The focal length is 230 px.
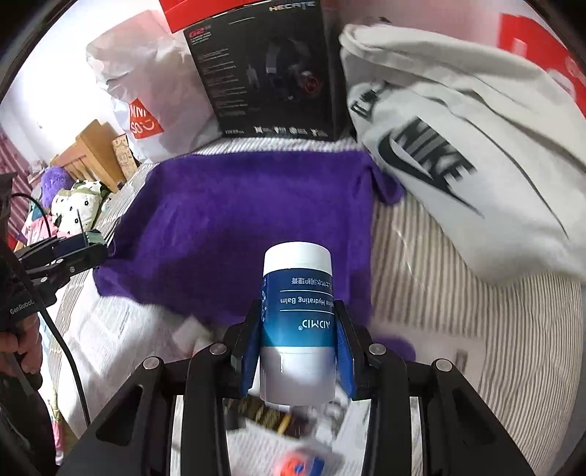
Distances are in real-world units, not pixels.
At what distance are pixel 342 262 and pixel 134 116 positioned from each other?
15.94 inches

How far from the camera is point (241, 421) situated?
15.2cm

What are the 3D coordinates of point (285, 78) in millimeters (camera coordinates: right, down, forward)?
(-16, -232, 240)

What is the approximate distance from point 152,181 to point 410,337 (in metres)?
0.403

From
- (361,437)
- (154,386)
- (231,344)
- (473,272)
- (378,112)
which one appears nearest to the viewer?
(154,386)

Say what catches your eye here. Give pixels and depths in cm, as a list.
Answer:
- white-and-blue balm jar [297,315]: 9.1 cm

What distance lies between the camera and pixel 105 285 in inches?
8.86

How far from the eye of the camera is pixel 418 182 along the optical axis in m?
0.204

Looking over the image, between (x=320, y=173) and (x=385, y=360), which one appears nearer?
(x=385, y=360)

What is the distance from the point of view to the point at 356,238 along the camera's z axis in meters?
0.194

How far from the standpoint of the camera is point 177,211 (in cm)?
28.6

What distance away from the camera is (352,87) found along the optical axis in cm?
24.2

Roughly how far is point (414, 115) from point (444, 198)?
0.088 meters

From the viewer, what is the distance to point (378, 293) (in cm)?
19.6

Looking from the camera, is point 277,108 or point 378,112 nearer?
point 378,112

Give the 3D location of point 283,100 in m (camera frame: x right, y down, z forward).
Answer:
(-0.021, -0.216, 0.276)

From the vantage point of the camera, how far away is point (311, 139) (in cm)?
32.8

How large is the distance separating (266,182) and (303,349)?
239mm
